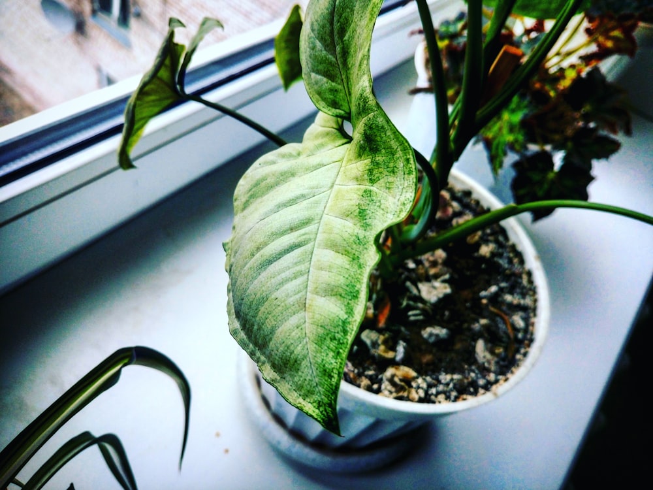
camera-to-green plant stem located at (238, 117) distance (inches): 11.8
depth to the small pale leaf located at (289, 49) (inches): 13.1
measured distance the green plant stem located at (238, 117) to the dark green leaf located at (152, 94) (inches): 1.9
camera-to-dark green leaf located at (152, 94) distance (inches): 11.6
